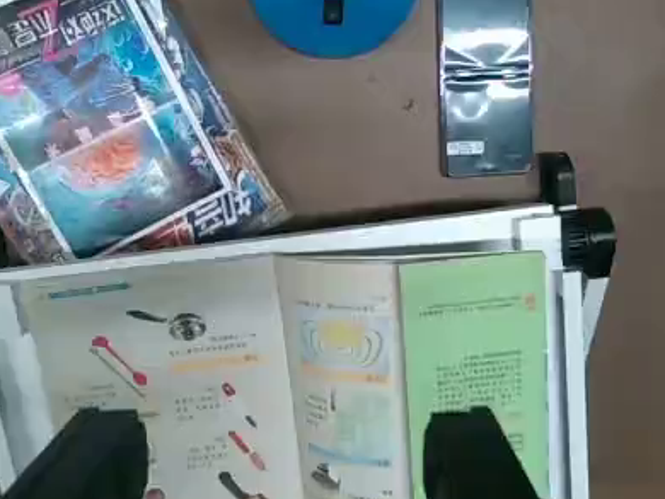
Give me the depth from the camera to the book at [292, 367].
447 mm.
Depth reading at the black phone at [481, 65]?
527 mm.
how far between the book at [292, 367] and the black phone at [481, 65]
283 mm.
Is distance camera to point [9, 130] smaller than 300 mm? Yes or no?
No.
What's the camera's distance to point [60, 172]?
507 mm.
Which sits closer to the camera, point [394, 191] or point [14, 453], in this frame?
Point [14, 453].
